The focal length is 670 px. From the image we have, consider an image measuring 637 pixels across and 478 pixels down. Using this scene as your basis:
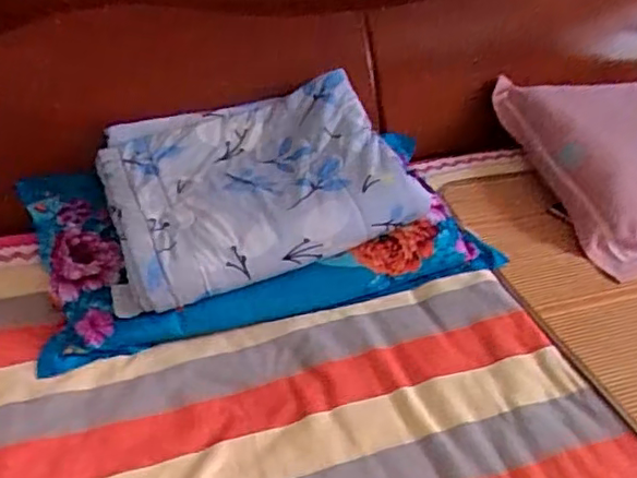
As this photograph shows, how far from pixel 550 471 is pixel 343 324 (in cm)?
35.9

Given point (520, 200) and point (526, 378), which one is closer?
point (526, 378)

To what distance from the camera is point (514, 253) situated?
1113 mm

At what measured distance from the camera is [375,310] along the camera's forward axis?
101.9 cm

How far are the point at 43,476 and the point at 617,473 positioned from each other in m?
0.654

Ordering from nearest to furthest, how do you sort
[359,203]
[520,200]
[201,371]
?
[201,371] < [359,203] < [520,200]

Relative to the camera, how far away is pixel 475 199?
1.246 metres

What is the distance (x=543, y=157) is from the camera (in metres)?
1.281

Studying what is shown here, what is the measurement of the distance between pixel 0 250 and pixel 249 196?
443mm

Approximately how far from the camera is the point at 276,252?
0.991 meters

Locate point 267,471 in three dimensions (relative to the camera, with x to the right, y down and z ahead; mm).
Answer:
(-61, 281, 809)

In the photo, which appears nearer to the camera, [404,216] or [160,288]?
[160,288]

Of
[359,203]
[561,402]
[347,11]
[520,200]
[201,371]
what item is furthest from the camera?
[347,11]

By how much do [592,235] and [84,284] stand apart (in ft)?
2.733

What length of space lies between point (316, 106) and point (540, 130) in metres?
0.452

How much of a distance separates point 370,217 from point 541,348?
314mm

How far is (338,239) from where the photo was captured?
1.026 meters

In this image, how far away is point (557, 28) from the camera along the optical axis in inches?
56.73

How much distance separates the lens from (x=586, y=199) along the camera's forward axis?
3.941 feet

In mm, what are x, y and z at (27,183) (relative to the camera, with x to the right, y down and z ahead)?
(-508, -96, 1169)

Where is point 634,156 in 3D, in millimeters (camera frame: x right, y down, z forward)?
(582, -152, 1234)

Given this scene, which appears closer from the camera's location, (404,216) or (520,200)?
(404,216)

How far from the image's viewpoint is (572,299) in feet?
3.340
